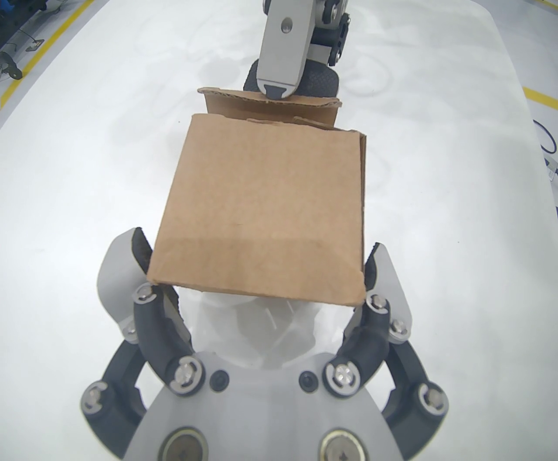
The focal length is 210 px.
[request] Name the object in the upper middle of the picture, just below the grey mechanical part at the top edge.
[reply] A brown cardboard box
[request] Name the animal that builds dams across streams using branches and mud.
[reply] The beaver
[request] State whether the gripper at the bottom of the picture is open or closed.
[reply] The gripper is open, with its fingers spread apart.
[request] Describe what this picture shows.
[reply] A brown cardboard box sits over a white surface between the spread fingers of a grey and black gripper, with another grey and black mechanical part touching or near its far side.
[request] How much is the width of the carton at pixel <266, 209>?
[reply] 8.1 cm
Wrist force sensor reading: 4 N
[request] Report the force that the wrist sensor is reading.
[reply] The wrist force sensor reads 4 N.
